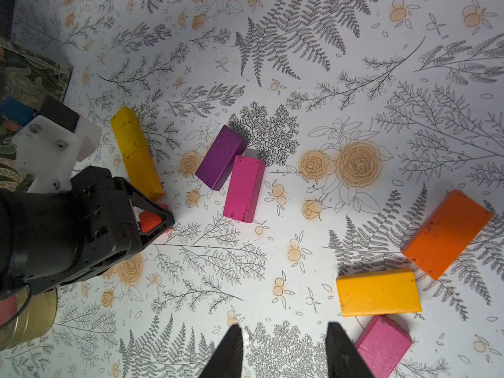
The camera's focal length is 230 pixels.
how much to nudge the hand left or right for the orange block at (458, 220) Right: 13.0cm
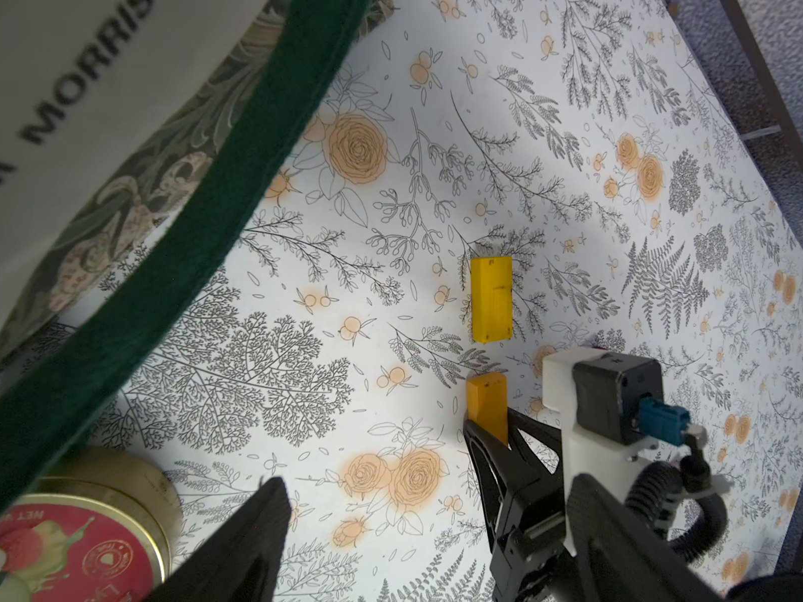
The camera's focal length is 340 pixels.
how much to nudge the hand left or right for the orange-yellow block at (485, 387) Right: 4.5cm
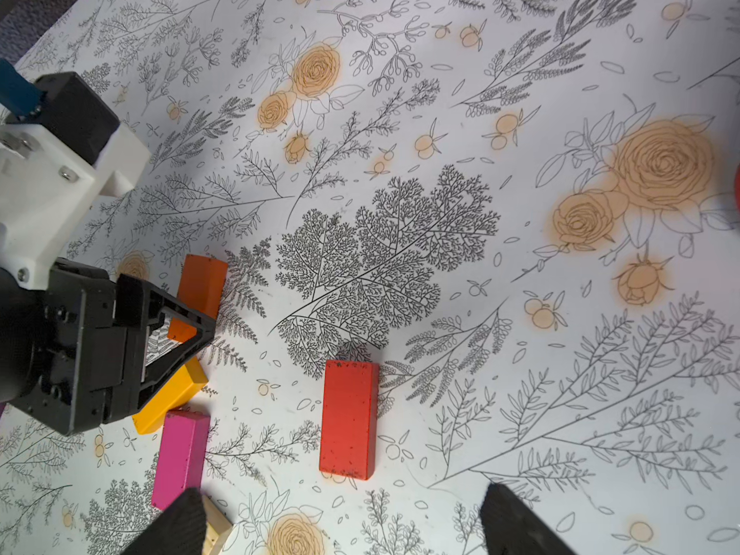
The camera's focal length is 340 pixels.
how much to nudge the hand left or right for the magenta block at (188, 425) Left: 10.6cm
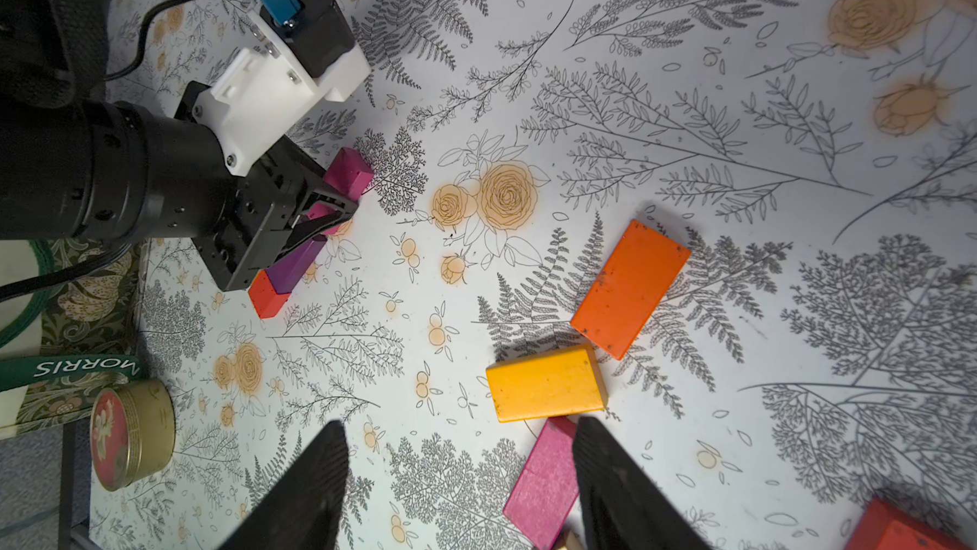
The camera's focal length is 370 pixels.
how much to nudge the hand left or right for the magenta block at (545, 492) Right: 4.6cm
